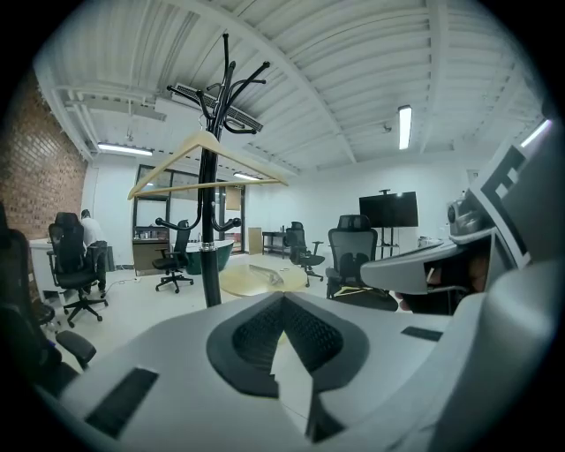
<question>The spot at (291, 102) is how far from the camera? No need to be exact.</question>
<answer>Approx. 2.1 meters</answer>
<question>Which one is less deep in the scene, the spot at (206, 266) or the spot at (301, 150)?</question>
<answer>The spot at (206, 266)</answer>
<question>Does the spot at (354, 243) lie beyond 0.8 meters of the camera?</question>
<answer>Yes</answer>
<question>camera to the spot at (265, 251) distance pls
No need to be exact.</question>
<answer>Approx. 6.4 meters</answer>
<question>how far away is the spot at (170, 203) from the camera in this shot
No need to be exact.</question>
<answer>Approx. 4.0 meters</answer>
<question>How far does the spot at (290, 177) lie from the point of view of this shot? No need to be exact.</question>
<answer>Approx. 5.9 meters</answer>
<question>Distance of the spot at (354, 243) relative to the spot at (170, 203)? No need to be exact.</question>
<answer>Approx. 5.7 meters</answer>
